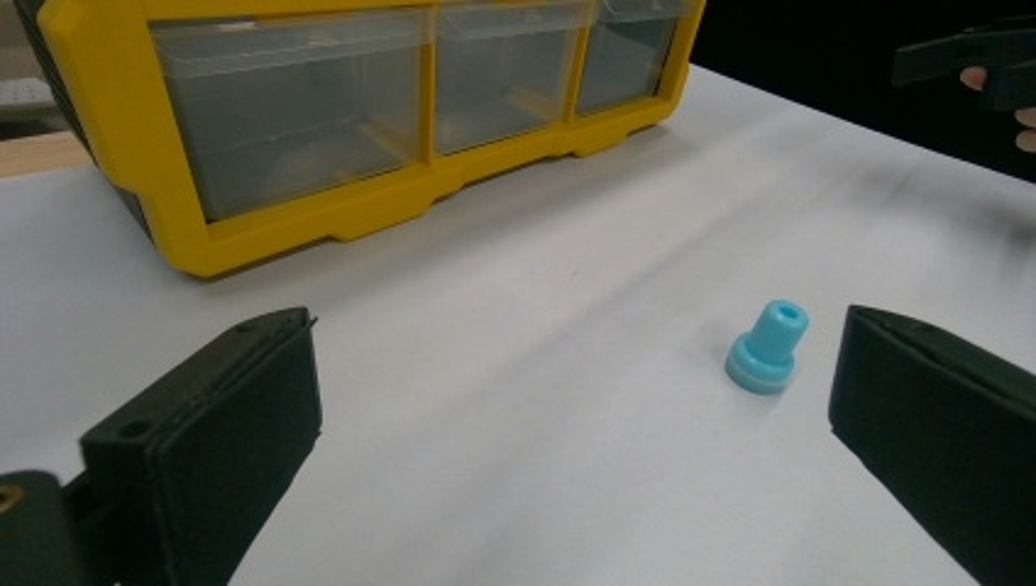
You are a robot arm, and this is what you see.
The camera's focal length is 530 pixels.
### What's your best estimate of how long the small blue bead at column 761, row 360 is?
40 mm

